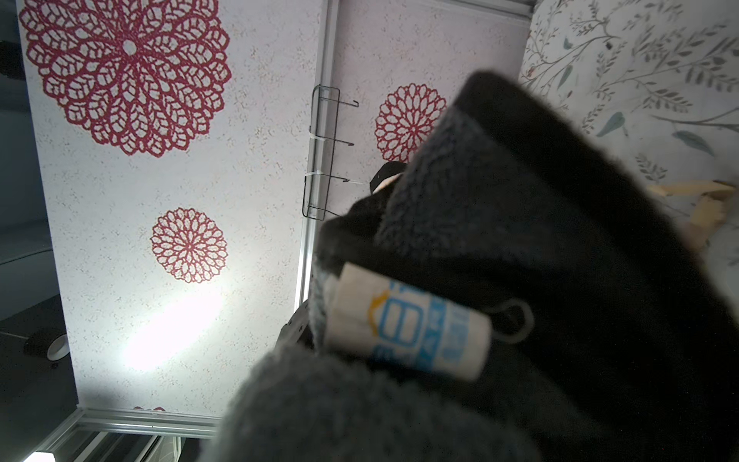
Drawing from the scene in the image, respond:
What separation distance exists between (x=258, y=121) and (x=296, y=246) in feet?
0.868

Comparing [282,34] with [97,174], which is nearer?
[282,34]

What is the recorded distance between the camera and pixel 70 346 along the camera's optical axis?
0.648m

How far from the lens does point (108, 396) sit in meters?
0.689

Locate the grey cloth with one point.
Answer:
(460, 224)

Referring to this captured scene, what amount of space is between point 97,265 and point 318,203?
0.544m

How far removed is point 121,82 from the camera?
51.2 cm

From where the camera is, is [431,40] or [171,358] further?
[171,358]

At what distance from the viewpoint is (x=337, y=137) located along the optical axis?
1.819 ft

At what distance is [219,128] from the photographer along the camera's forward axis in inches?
21.32

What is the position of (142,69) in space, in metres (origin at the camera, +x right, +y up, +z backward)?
(-0.442, 0.288, -0.509)

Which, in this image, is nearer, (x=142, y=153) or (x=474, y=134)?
(x=474, y=134)

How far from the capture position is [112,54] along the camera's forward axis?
1.639 ft

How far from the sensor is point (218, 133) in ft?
1.785

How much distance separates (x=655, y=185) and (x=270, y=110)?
0.586 m

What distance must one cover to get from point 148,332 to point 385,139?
0.734 m

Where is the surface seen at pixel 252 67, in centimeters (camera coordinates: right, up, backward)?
(-22.7, 29.7, -51.7)

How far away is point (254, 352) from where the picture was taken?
0.677 meters
